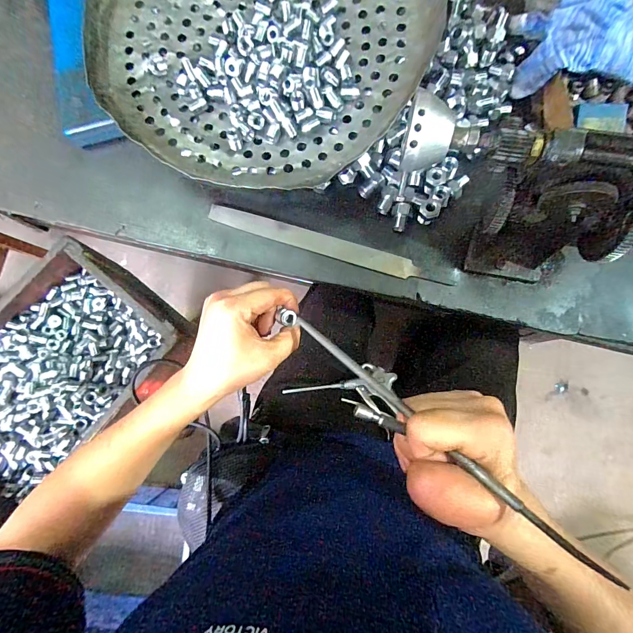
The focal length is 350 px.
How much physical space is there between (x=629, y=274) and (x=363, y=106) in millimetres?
355

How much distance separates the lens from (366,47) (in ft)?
1.299

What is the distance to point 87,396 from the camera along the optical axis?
478 millimetres

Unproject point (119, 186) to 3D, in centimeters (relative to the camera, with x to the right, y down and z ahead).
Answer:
(-25.3, -16.7, 44.9)

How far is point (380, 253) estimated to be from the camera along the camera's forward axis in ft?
1.353

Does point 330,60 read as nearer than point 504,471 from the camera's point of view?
No

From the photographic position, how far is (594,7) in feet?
1.212

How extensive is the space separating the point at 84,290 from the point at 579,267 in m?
0.676

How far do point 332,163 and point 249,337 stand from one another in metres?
0.223

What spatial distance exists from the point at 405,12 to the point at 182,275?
2.863 ft

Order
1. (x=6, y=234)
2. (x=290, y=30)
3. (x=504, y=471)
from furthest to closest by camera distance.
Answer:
(x=6, y=234) → (x=290, y=30) → (x=504, y=471)

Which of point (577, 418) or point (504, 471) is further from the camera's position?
point (577, 418)

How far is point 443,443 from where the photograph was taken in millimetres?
192

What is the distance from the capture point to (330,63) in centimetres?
39.1

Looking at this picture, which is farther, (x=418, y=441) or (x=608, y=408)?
(x=608, y=408)

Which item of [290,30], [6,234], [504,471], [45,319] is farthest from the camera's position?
[6,234]

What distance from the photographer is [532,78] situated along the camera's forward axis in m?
0.404

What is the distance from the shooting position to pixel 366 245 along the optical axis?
1.386 feet

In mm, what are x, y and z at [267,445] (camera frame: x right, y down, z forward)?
(-66, 174, 471)

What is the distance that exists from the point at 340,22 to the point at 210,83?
16.5 centimetres

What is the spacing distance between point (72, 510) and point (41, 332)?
0.342 meters

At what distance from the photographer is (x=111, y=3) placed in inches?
16.28

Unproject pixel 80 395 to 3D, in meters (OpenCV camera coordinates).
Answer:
(-0.322, 0.108, 0.476)
